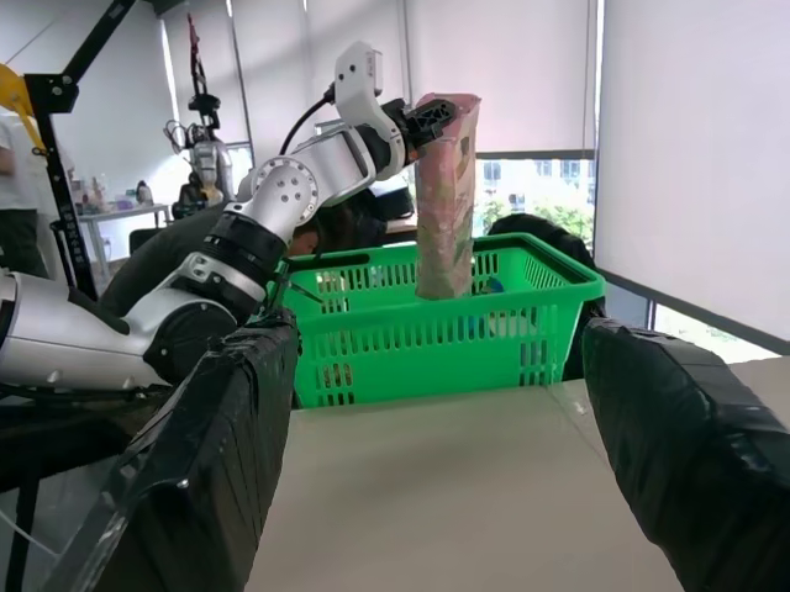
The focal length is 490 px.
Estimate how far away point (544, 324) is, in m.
0.593
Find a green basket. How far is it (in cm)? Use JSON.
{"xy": [377, 342], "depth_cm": 58.9}
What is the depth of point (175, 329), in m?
0.333
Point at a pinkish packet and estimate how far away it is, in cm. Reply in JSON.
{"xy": [446, 169], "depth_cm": 48.1}
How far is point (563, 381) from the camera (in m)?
0.609
